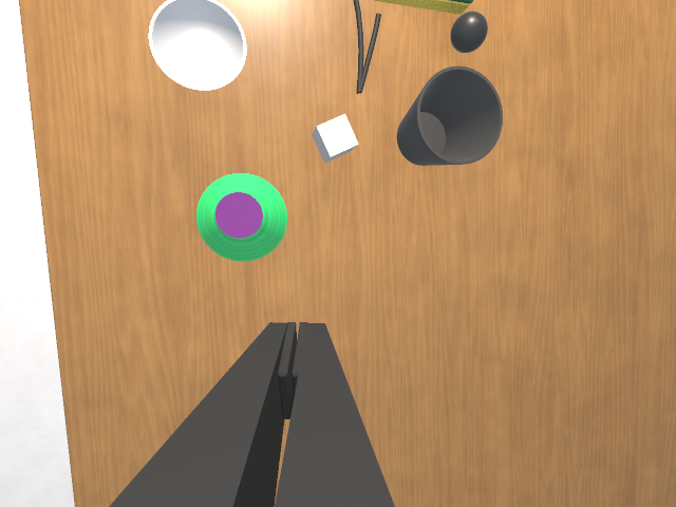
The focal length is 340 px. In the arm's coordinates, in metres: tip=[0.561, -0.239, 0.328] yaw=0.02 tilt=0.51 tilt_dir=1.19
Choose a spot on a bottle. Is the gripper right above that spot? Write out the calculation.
Bottle: pixel (242, 217)
Going straight down, the gripper lands at: (271, 257)
Error right in the picture: about -0.023 m
Error up in the picture: about 0.039 m
Picture right, in the arm's axes = (cos(yaw), sin(yaw)) = (cos(0.02), sin(0.02)) = (1.000, 0.020)
Picture up, in the arm's axes = (-sin(yaw), cos(yaw)) = (-0.020, 1.000)
Move = error right * picture right + error up * picture up = -0.023 * (1.000, 0.020) + 0.039 * (-0.020, 1.000) = (-0.024, 0.039) m
Target = tip + move = (0.561, -0.239) + (-0.024, 0.039) = (0.537, -0.200) m
Length of the move = sqrt((-0.024)^2 + 0.039^2) = 0.046 m
Lined up (within 0.02 m)? 0.046 >= 0.02, so no
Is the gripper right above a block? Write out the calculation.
Block: pixel (334, 138)
Going straight down, the gripper lands at: (271, 257)
Error right in the picture: about 0.061 m
Error up in the picture: about 0.125 m
Picture right, in the arm's axes = (cos(yaw), sin(yaw)) = (cos(0.02), sin(0.02)) = (1.000, 0.020)
Picture up, in the arm's axes = (-sin(yaw), cos(yaw)) = (-0.020, 1.000)
Move = error right * picture right + error up * picture up = 0.061 * (1.000, 0.020) + 0.125 * (-0.020, 1.000) = (0.058, 0.126) m
Target = tip + move = (0.561, -0.239) + (0.058, 0.126) = (0.619, -0.113) m
Length of the move = sqrt(0.058^2 + 0.126^2) = 0.139 m
Lined up (within 0.02 m)? 0.139 >= 0.02, so no
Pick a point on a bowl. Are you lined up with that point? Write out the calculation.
Bowl: pixel (198, 43)
Going straight down, the gripper lands at: (271, 257)
Error right in the picture: about -0.075 m
Error up in the picture: about 0.216 m
Picture right, in the arm's axes = (cos(yaw), sin(yaw)) = (cos(0.02), sin(0.02)) = (1.000, 0.020)
Picture up, in the arm's axes = (-sin(yaw), cos(yaw)) = (-0.020, 1.000)
Move = error right * picture right + error up * picture up = -0.075 * (1.000, 0.020) + 0.216 * (-0.020, 1.000) = (-0.079, 0.214) m
Target = tip + move = (0.561, -0.239) + (-0.079, 0.214) = (0.482, -0.025) m
Length of the move = sqrt((-0.079)^2 + 0.214^2) = 0.228 m
Lined up (within 0.02 m)? 0.228 >= 0.02, so no
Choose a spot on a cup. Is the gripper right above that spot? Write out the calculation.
Cup: pixel (451, 119)
Going straight down, the gripper lands at: (271, 257)
Error right in the picture: about 0.200 m
Error up in the picture: about 0.161 m
Picture right, in the arm's axes = (cos(yaw), sin(yaw)) = (cos(0.02), sin(0.02)) = (1.000, 0.020)
Picture up, in the arm's axes = (-sin(yaw), cos(yaw)) = (-0.020, 1.000)
Move = error right * picture right + error up * picture up = 0.200 * (1.000, 0.020) + 0.161 * (-0.020, 1.000) = (0.197, 0.165) m
Target = tip + move = (0.561, -0.239) + (0.197, 0.165) = (0.758, -0.074) m
Length of the move = sqrt(0.197^2 + 0.165^2) = 0.257 m
Lined up (within 0.02 m)? 0.257 >= 0.02, so no
